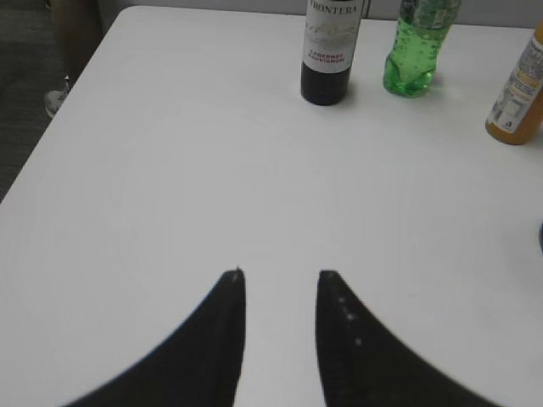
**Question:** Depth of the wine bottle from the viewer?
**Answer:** The depth is 46.8 centimetres.

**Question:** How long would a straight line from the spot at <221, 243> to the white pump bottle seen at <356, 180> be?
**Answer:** I can't find the white pump bottle in this picture.

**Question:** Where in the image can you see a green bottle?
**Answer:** <418, 47>

